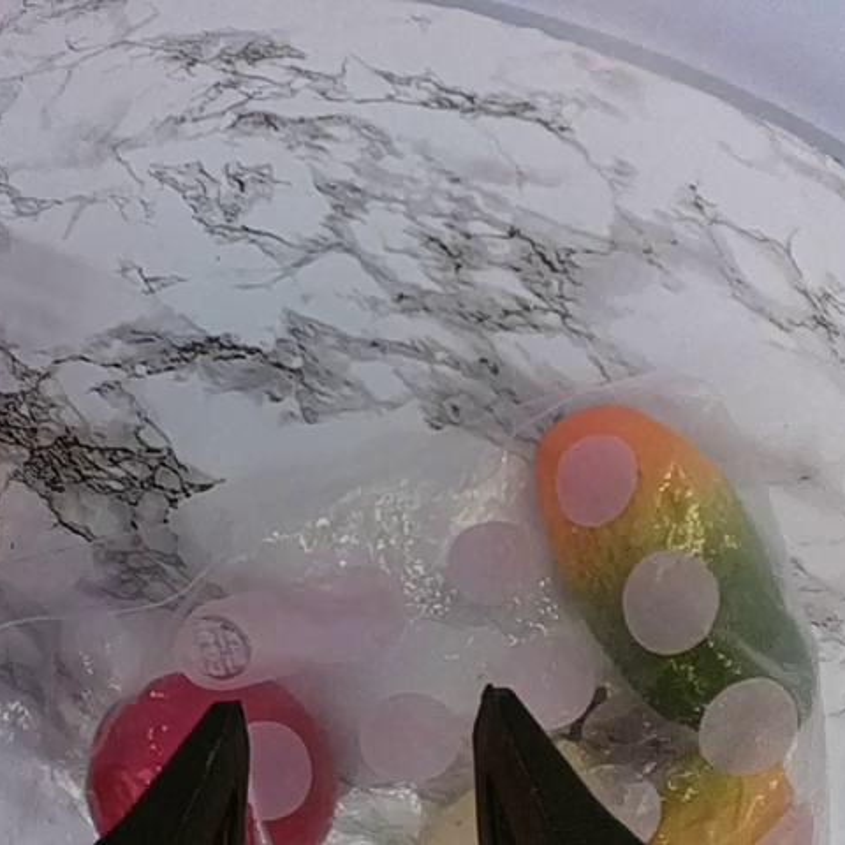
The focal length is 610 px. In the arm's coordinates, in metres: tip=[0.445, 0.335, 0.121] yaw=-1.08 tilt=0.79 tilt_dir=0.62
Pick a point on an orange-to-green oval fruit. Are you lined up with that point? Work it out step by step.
Orange-to-green oval fruit: pixel (661, 553)
Spot straight below the gripper: (395, 664)
Offset right in the picture: about 0.073 m
Offset up in the picture: about 0.028 m
Picture right, in the arm's axes = (cos(yaw), sin(yaw)) = (cos(-1.08), sin(-1.08)) = (0.471, -0.882)
Picture up, in the arm's axes = (-sin(yaw), cos(yaw)) = (0.882, 0.471)
Move = offset right * picture right + offset up * picture up = 0.073 * (0.471, -0.882) + 0.028 * (0.882, 0.471) = (0.059, -0.051) m
Target = tip + move = (0.445, 0.335) + (0.059, -0.051) = (0.504, 0.284) m
Length of the move = sqrt(0.059^2 + (-0.051)^2) = 0.078 m
Lined up (within 0.02 m)? 0.078 >= 0.02, so no
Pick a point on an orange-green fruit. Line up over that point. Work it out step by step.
Orange-green fruit: pixel (710, 808)
Spot straight below the gripper: (395, 664)
Offset right in the picture: about 0.082 m
Offset up in the picture: about -0.039 m
Picture right, in the arm's axes = (cos(yaw), sin(yaw)) = (cos(-1.08), sin(-1.08)) = (0.471, -0.882)
Picture up, in the arm's axes = (-sin(yaw), cos(yaw)) = (0.882, 0.471)
Move = offset right * picture right + offset up * picture up = 0.082 * (0.471, -0.882) + (-0.039) * (0.882, 0.471) = (0.004, -0.091) m
Target = tip + move = (0.445, 0.335) + (0.004, -0.091) = (0.449, 0.244) m
Length of the move = sqrt(0.004^2 + (-0.091)^2) = 0.091 m
Lined up already (within 0.02 m)? 0.091 >= 0.02, so no
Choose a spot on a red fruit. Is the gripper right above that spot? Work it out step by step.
Red fruit: pixel (139, 738)
Spot straight below the gripper: (395, 664)
Offset right in the picture: about -0.063 m
Offset up in the picture: about -0.018 m
Picture right, in the arm's axes = (cos(yaw), sin(yaw)) = (cos(-1.08), sin(-1.08)) = (0.471, -0.882)
Picture up, in the arm's axes = (-sin(yaw), cos(yaw)) = (0.882, 0.471)
Move = offset right * picture right + offset up * picture up = -0.063 * (0.471, -0.882) + (-0.018) * (0.882, 0.471) = (-0.046, 0.047) m
Target = tip + move = (0.445, 0.335) + (-0.046, 0.047) = (0.399, 0.382) m
Length of the move = sqrt((-0.046)^2 + 0.047^2) = 0.066 m
Lined up (within 0.02 m)? 0.066 >= 0.02, so no
